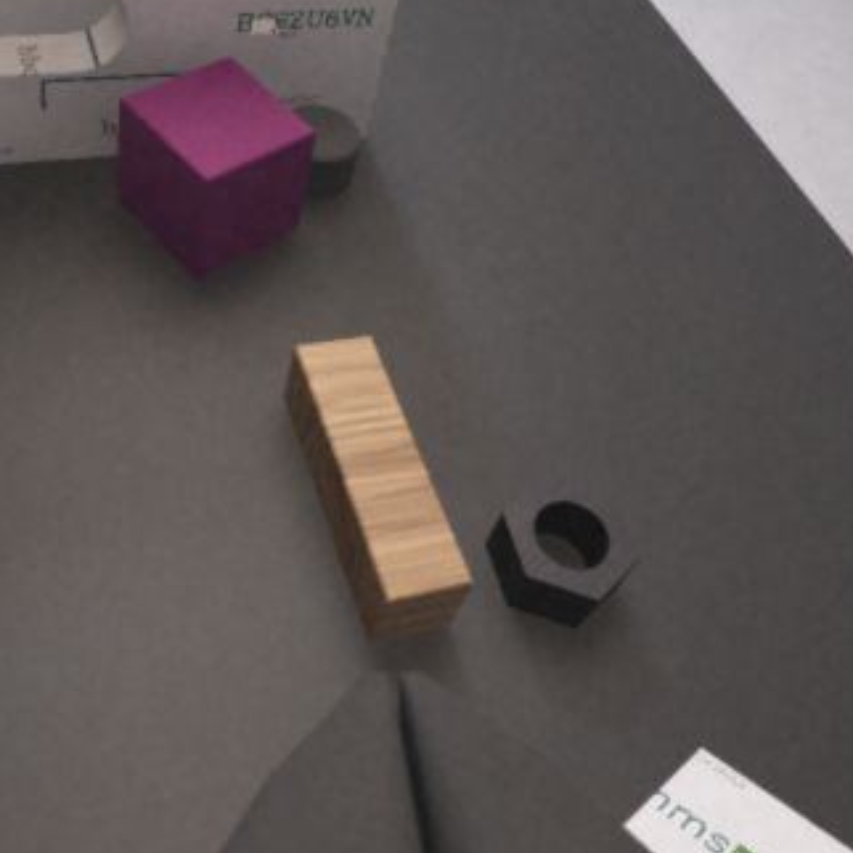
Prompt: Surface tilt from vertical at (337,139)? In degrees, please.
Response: 89

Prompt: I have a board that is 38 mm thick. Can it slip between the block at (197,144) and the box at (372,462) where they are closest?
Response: Yes.

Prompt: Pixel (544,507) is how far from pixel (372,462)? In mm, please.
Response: 57

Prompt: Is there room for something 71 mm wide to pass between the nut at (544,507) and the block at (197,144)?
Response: Yes.

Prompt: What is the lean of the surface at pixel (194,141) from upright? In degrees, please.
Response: 89

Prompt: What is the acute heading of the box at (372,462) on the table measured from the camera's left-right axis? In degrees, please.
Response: 69

